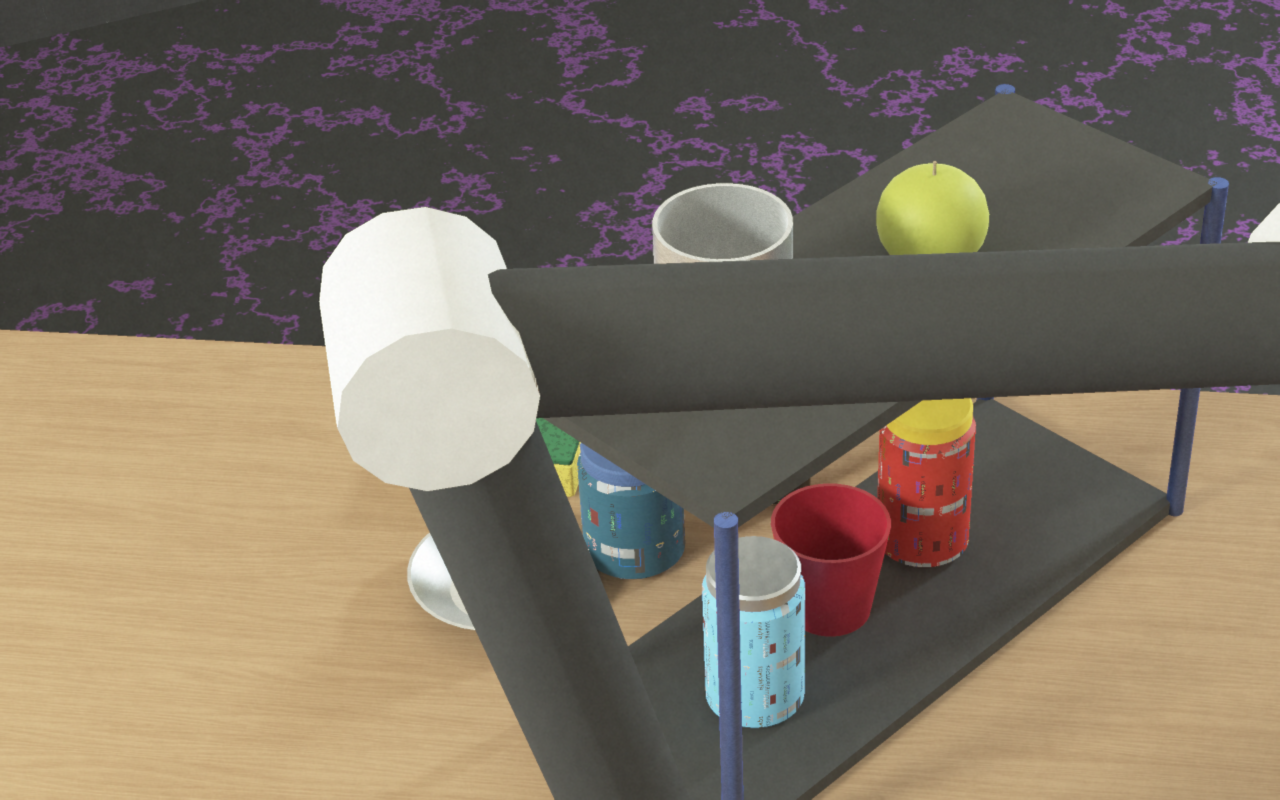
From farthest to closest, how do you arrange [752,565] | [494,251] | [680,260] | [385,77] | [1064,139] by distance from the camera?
[385,77]
[1064,139]
[752,565]
[680,260]
[494,251]

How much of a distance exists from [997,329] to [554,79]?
9.626ft

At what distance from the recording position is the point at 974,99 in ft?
12.699

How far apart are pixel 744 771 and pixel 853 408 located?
0.313m

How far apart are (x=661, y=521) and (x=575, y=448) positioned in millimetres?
137

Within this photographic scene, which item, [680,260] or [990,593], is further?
[990,593]

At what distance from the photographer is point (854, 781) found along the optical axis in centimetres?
164.8

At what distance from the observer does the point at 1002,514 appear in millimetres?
1848

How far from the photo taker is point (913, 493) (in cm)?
175.0

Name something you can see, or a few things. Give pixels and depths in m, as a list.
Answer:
- jar (762, 631): 1.609 m

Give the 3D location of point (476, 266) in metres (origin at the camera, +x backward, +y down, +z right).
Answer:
(-1.090, -0.063, -0.077)

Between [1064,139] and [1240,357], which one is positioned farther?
[1064,139]

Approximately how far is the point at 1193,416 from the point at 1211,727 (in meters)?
0.256

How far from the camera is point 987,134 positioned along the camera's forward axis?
5.684ft

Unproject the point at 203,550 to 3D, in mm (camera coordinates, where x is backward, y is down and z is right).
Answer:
(-1873, 123, -355)

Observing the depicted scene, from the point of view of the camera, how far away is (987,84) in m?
3.907

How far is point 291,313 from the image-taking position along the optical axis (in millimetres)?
3467

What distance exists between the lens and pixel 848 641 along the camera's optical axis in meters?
1.742
